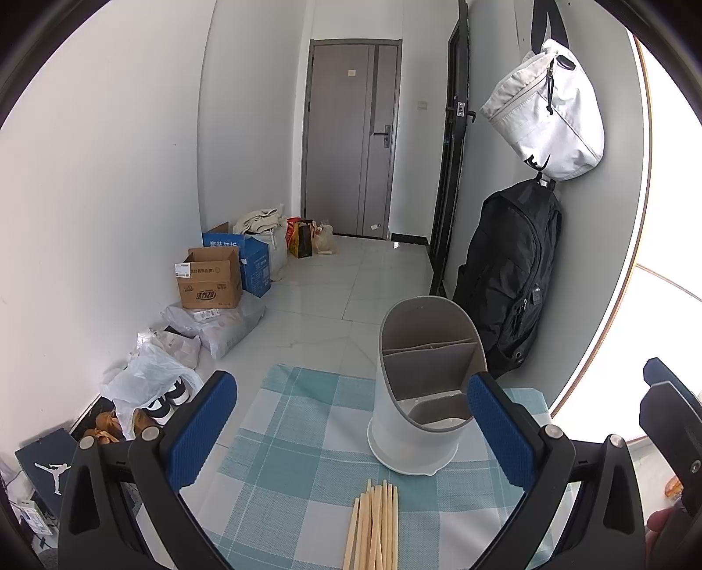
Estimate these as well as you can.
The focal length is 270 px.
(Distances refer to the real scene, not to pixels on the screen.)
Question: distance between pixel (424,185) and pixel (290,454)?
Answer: ~238 cm

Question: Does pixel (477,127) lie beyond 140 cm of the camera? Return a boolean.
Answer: False

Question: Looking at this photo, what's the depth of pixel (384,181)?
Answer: ~227 cm

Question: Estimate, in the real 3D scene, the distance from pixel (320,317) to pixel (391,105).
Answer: ~194 cm

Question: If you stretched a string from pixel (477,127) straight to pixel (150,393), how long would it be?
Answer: ~159 cm

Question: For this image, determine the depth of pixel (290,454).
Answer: ~27 cm

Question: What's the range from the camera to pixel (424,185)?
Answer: ~220 cm

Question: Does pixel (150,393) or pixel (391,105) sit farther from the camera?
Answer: Pixel (391,105)

